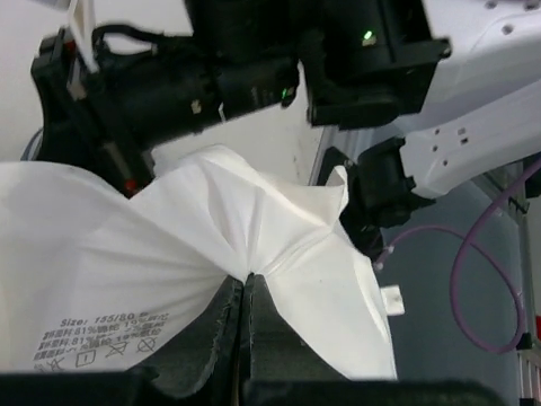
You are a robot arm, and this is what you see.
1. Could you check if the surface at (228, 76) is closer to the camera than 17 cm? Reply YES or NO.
NO.
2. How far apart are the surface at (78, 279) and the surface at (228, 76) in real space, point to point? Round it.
Looks like 0.13 m.
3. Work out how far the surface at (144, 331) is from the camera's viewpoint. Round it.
Roughly 0.15 m.
